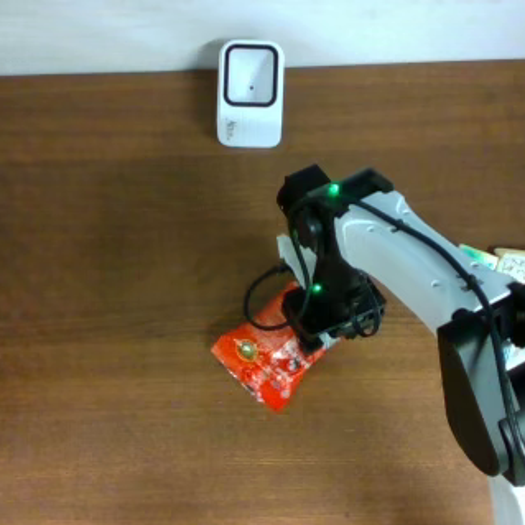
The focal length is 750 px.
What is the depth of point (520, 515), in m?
0.586
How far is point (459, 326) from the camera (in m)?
0.514
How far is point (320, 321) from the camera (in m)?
0.819
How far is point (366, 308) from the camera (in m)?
0.831
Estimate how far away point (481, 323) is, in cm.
51.2
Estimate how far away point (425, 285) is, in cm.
56.7
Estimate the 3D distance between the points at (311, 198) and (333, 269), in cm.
9.2
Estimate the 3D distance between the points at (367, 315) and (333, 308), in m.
0.049
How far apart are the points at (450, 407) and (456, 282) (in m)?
0.094
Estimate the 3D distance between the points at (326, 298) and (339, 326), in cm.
4.2
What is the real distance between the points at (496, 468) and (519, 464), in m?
0.016
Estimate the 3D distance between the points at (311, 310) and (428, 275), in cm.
27.0
